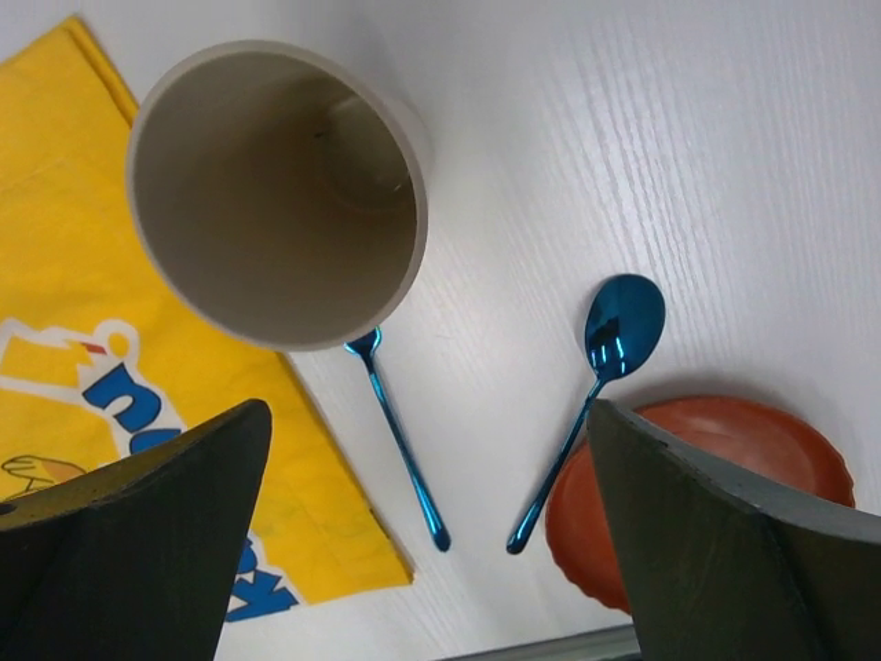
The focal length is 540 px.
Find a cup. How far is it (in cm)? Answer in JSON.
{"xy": [277, 171], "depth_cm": 22.6}
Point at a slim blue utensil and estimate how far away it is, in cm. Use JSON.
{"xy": [432, 519], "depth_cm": 35.8}
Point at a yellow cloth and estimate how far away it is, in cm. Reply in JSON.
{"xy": [97, 331], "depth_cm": 32.1}
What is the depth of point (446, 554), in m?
0.375
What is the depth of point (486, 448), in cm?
33.3
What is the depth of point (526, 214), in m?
0.269
